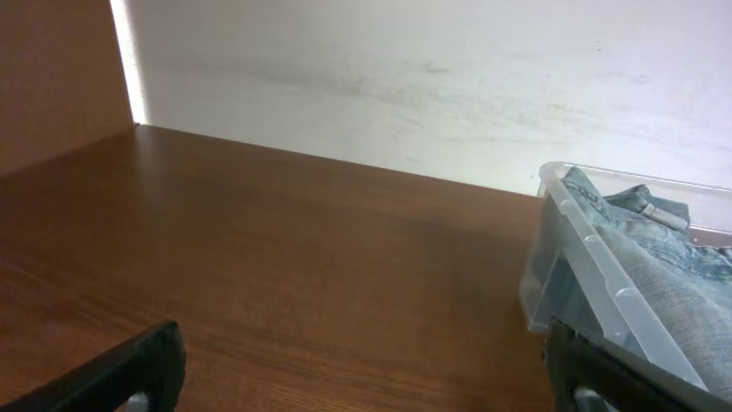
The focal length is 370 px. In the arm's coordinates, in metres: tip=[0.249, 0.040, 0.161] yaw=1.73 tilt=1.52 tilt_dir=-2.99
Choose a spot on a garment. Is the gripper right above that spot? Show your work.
Garment: pixel (698, 315)
Where the gripper would land: below the image
Gap right in the image ~ 0.182 m
Gap up in the image ~ 0.075 m
Image right, in the arm's axes = (cos(yaw), sin(yaw)) = (cos(1.73), sin(1.73)) = (-0.159, 0.987)
Image up, in the arm's axes = (-sin(yaw), cos(yaw)) = (-0.987, -0.159)
Move = gap right * image right + gap up * image up = 0.182 * (-0.159, 0.987) + 0.075 * (-0.987, -0.159) = (-0.103, 0.168) m
Goal = tip + move = (0.249, 0.040) + (-0.103, 0.168) = (0.146, 0.208) m
Length of the move = sqrt((-0.103)**2 + 0.168**2) = 0.197 m
Lined up (within 0.02 m)? 0.197 >= 0.02, so no
